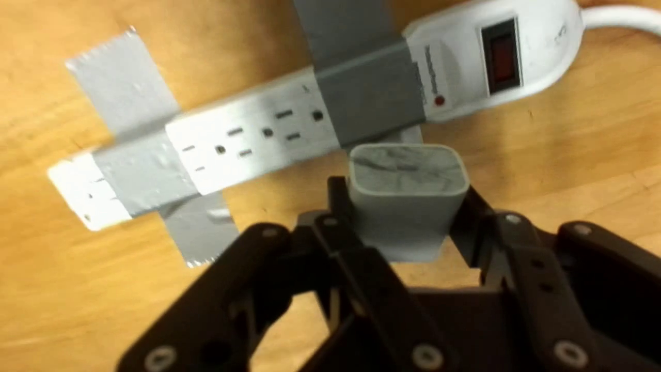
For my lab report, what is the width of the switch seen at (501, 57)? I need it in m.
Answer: 0.015 metres
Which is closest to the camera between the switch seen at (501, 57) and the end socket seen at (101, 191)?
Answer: The closer one is the switch.
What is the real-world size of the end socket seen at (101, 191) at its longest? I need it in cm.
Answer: Approximately 4.5 centimetres.
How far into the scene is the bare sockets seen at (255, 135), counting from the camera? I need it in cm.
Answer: It's 20.4 centimetres away.
